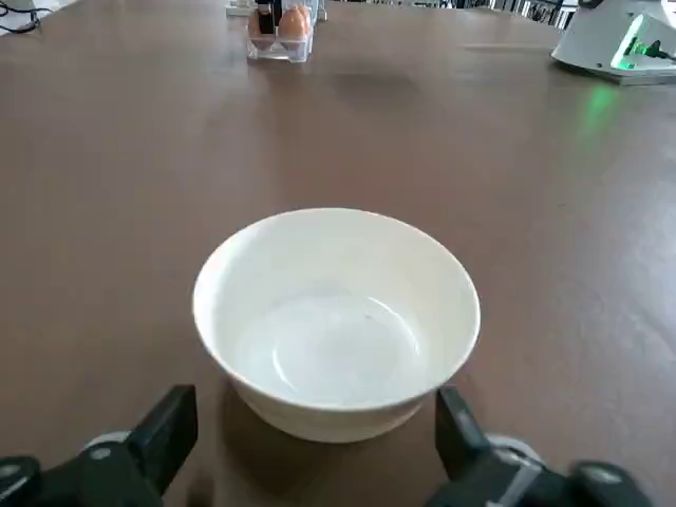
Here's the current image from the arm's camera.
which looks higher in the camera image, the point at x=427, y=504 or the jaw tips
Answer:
The jaw tips.
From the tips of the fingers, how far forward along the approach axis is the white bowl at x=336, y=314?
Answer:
About 5.4 cm.
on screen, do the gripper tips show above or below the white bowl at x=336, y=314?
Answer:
Below.
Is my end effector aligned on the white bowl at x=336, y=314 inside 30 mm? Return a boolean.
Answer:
true
